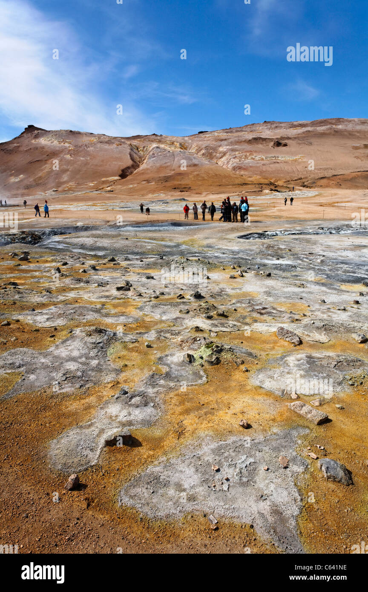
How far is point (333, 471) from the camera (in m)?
3.309
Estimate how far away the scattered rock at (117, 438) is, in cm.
374.2
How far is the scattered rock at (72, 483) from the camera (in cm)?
320.1
